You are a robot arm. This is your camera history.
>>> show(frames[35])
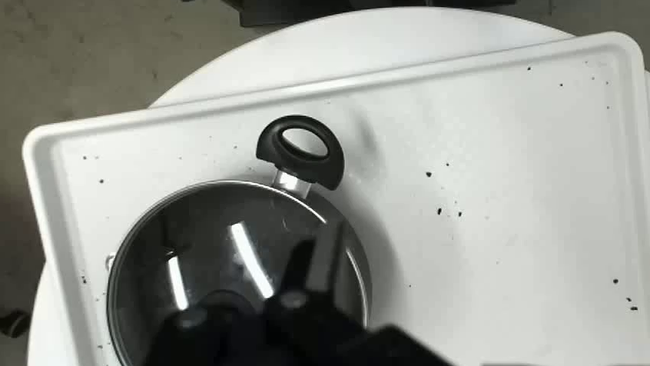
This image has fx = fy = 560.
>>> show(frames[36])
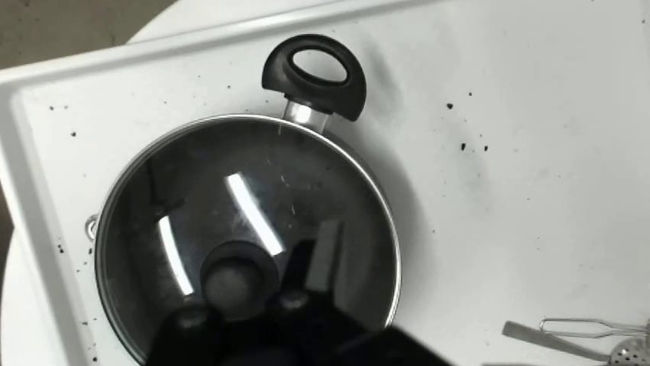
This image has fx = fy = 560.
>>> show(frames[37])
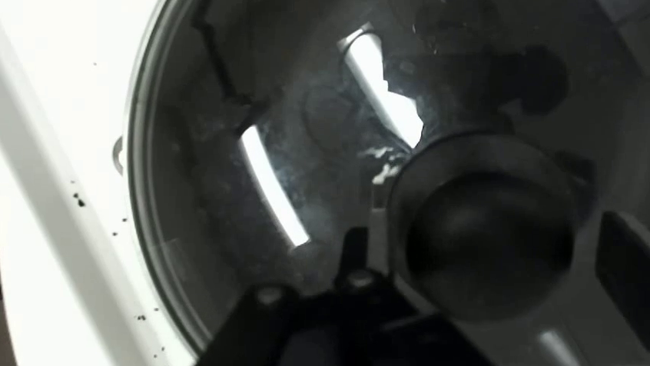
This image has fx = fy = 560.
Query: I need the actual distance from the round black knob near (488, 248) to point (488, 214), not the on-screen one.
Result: Roughly 0.9 cm.
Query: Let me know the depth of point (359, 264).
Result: Depth: 13.6 cm.
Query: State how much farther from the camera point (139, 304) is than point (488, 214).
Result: Approximately 22.6 cm.
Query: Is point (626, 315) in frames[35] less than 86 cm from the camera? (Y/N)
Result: Y.
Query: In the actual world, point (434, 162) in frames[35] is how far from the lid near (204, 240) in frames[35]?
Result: approx 26.0 cm
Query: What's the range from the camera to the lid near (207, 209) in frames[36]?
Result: Its depth is about 55.4 cm.
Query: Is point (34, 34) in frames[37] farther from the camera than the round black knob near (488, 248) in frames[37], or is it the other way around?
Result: Point (34, 34) in frames[37] is farther.
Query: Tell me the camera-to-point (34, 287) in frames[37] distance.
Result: Somewhere near 37.9 cm.
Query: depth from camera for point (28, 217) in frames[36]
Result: About 59.7 cm from the camera.
